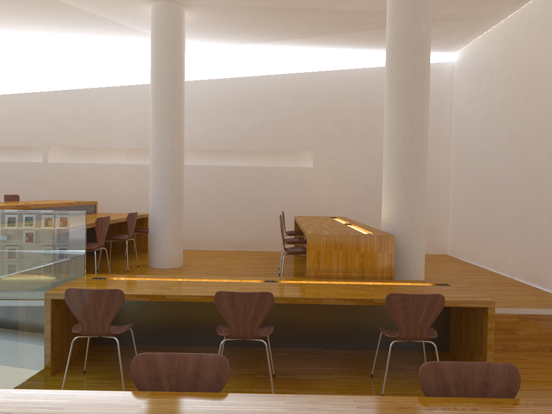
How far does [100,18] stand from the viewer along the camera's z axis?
658 cm

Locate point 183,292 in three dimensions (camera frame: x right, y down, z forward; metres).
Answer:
(-0.67, 0.62, 3.43)

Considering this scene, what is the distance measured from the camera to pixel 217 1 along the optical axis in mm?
5741

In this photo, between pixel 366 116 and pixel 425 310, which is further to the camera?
pixel 366 116

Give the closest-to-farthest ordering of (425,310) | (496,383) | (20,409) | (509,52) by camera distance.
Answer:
(20,409), (496,383), (425,310), (509,52)

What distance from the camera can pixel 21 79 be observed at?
7.86m

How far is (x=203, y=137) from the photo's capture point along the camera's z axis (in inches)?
305

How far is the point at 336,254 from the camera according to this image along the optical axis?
4142mm

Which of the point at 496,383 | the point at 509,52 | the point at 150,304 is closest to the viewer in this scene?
the point at 496,383

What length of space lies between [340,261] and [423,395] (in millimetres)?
1305

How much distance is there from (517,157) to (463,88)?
2.07 m

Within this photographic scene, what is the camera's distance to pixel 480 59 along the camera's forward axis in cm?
668

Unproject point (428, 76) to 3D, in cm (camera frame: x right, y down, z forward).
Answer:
(146, -125, 459)

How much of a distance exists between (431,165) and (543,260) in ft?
9.92

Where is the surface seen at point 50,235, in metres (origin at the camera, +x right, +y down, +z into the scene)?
(-1.94, 0.25, 4.11)

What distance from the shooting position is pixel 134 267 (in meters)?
5.97

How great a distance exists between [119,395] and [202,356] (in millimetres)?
334

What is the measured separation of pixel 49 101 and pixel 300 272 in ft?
16.7

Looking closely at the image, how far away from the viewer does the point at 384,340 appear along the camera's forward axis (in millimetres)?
4108

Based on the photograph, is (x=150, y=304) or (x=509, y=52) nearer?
(x=150, y=304)

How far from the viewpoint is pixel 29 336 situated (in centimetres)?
333

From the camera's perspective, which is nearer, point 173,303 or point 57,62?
point 173,303

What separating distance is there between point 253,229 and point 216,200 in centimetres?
77
